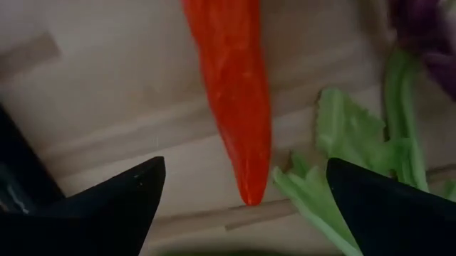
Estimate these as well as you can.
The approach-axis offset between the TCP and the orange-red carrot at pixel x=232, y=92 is 0.011 m.
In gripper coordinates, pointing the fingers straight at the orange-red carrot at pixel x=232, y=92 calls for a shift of 0.009 m to the left and 0.035 m up.
